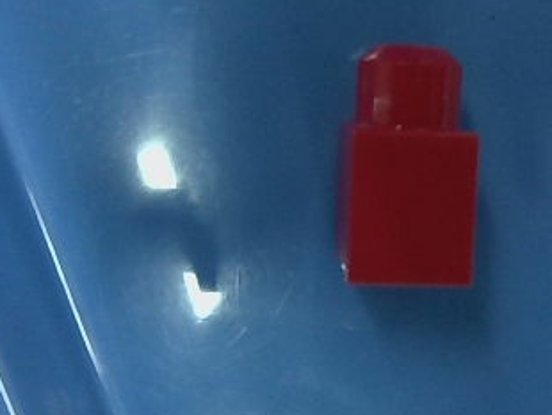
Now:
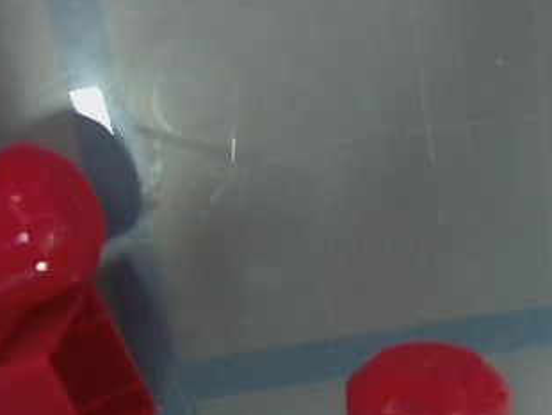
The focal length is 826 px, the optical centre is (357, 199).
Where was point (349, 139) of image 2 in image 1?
out of view
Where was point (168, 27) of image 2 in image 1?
out of view
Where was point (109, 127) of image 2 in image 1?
out of view
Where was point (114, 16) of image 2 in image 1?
out of view
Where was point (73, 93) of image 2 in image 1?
out of view
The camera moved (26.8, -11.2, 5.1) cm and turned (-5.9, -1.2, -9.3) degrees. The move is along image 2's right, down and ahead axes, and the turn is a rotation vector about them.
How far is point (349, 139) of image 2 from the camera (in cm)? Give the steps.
Match in image 1: out of view, so can't triangulate
Depth by eye ~ 16.8 cm
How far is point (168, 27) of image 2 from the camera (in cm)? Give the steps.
Match in image 1: out of view, so can't triangulate
Depth by eye ~ 15.9 cm
